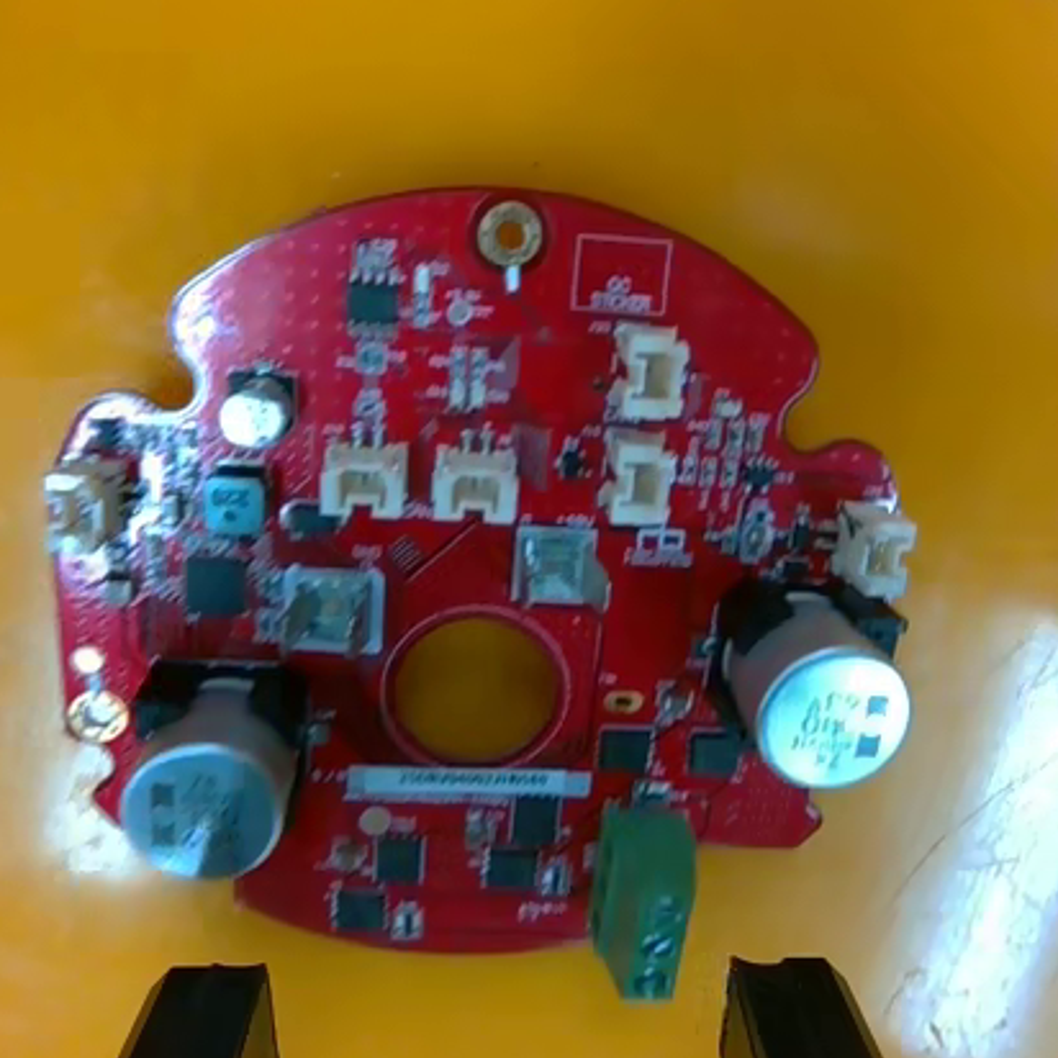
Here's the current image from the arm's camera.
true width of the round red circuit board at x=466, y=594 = 8 cm
